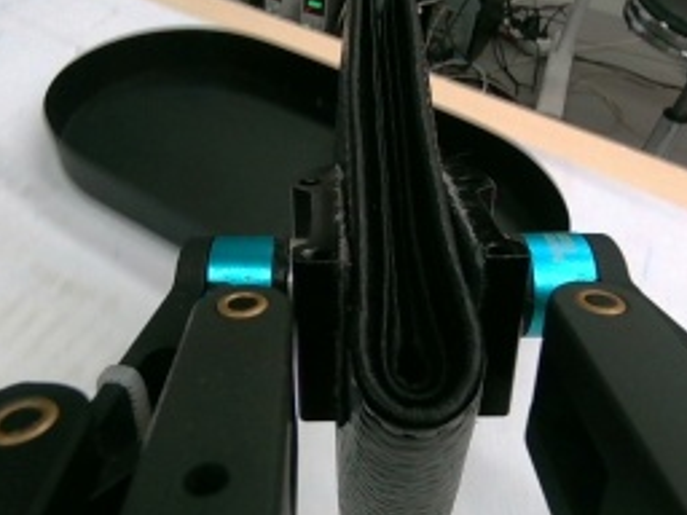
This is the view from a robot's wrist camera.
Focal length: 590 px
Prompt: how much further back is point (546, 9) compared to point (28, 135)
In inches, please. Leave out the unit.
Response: 67.4

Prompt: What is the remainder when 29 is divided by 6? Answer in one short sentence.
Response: The remainder is 5.

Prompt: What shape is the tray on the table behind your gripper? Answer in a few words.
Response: A long rounded oval

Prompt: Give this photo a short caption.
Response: Gripper pinching a folded black item

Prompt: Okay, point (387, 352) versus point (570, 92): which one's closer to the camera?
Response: point (387, 352)

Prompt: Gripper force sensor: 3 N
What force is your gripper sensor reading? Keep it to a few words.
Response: 3 N

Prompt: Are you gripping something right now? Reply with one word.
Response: Yes

